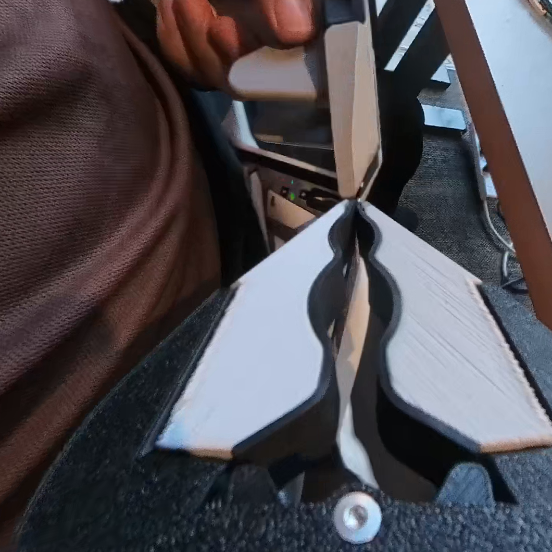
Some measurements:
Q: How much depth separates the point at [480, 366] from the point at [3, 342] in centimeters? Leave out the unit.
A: 5
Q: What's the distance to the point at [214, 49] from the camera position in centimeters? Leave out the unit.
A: 20
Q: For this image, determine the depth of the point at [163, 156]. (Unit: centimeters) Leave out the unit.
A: 18
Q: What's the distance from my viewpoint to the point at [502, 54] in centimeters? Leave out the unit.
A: 30
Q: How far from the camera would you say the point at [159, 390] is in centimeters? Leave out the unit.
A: 8
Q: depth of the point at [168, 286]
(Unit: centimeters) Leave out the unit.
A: 17
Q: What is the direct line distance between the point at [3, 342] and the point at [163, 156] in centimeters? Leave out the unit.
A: 9
